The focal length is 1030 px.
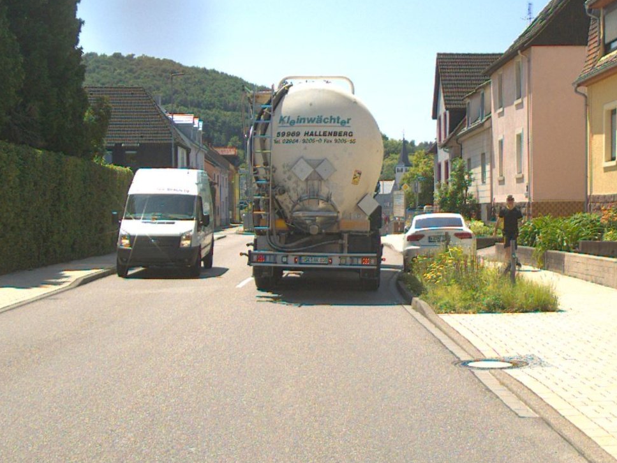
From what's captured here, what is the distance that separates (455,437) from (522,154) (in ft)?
114

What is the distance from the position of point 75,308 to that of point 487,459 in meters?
11.5

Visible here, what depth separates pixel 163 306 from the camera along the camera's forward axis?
1720 cm

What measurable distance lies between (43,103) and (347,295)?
12.4 meters

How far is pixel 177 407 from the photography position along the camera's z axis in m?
8.16

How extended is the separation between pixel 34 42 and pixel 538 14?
26.6 meters

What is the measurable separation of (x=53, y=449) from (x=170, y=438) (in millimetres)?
793

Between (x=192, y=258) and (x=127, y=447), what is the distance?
18071mm

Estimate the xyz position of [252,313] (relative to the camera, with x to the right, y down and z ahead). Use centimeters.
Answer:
(-84, 118, 1576)

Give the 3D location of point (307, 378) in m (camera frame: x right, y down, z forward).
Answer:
(-0.01, 1.29, 9.53)

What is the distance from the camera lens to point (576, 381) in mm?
9062

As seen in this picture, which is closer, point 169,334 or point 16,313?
point 169,334

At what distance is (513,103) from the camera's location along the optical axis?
42.4 metres

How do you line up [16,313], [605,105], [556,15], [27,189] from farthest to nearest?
1. [556,15]
2. [605,105]
3. [27,189]
4. [16,313]

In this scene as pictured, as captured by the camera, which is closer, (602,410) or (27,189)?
(602,410)

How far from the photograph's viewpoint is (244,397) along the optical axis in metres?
8.53

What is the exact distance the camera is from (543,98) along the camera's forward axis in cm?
3898

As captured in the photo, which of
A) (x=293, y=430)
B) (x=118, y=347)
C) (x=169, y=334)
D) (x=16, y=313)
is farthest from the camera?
(x=16, y=313)

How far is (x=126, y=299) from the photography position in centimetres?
1824

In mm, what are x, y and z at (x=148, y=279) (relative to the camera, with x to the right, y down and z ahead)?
(-3678, 1052, 23966)

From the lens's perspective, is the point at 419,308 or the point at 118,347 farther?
the point at 419,308

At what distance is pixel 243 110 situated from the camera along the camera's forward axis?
1826 cm

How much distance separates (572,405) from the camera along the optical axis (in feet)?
26.1
